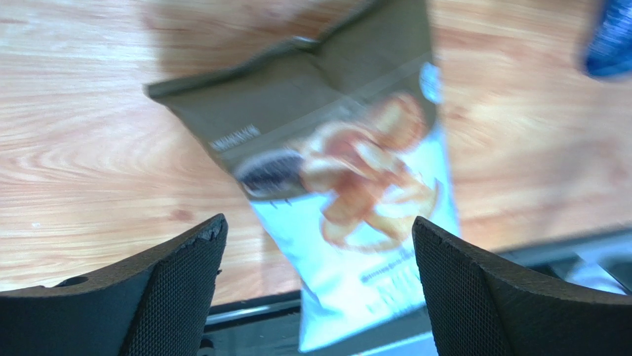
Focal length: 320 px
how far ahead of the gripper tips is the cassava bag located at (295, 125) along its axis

6.3 centimetres.

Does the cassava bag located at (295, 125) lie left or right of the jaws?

Left, no doubt.

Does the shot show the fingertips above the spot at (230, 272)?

Yes.

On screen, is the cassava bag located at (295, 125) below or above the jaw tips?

In the camera image, the cassava bag located at (295, 125) is above the jaw tips.

